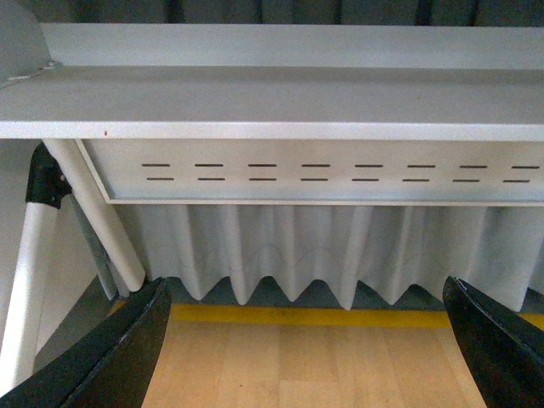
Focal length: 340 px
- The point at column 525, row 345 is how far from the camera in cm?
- Approximately 7 centimetres
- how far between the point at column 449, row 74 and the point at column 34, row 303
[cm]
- Approximately 68 centimetres
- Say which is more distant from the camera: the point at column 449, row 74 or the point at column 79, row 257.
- The point at column 79, row 257
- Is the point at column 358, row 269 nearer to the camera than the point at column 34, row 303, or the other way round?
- The point at column 34, row 303
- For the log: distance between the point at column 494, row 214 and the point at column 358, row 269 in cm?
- Approximately 29 centimetres
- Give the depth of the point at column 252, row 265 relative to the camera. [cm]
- Approximately 76 centimetres
